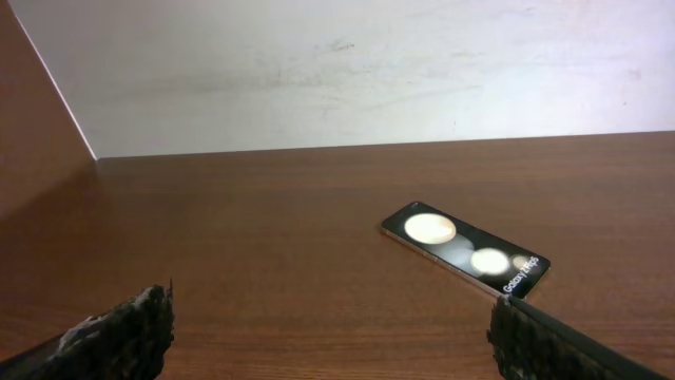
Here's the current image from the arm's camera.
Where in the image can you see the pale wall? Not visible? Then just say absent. (348,63)
